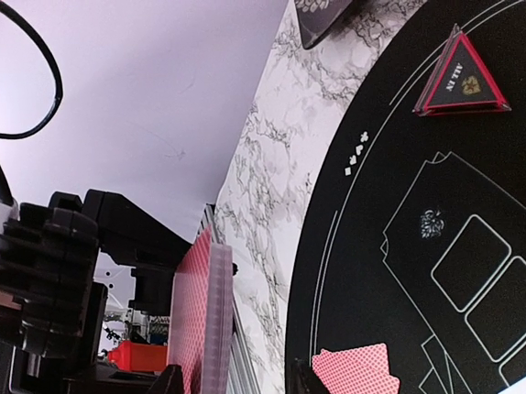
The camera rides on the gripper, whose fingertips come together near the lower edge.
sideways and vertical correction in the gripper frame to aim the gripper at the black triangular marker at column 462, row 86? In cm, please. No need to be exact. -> 14 centimeters to the right / 10 centimeters up
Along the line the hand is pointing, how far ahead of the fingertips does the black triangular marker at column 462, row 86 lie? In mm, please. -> Roughly 100 millimeters
